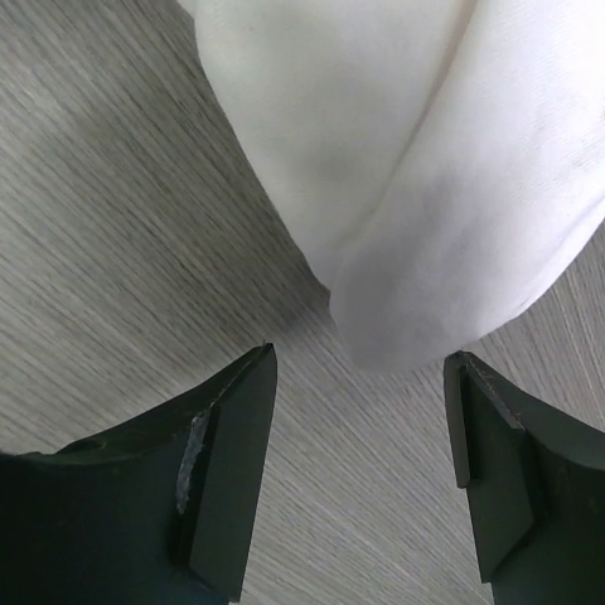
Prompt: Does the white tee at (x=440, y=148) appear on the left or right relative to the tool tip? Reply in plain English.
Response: The lateral correction needed for the white tee at (x=440, y=148) is to the right.

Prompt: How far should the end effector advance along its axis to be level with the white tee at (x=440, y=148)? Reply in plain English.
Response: Along the gripper's pointing direction, the white tee at (x=440, y=148) lies ahead of the fingertips by 0.006 meters.

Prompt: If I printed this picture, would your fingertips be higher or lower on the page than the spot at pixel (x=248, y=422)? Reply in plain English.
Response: In the picture, the fingertips appear higher than the spot at pixel (x=248, y=422).

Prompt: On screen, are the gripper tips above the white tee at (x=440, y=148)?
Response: No.

